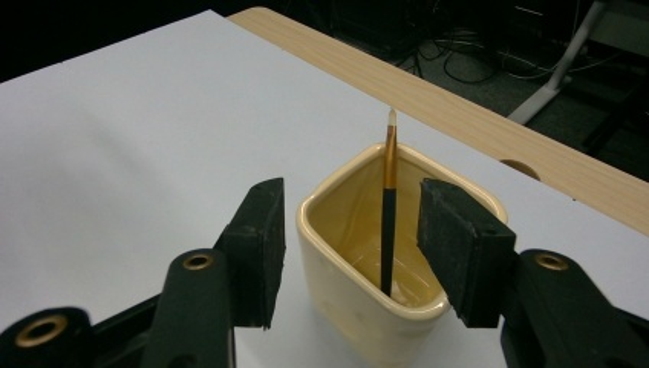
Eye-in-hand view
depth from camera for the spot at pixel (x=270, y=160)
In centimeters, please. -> About 33.9 cm
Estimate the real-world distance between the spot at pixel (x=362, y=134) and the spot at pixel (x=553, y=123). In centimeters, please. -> About 133.3 cm
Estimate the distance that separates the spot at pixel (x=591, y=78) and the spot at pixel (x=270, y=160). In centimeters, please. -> About 181.3 cm
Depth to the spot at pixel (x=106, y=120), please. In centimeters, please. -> About 39.0 cm
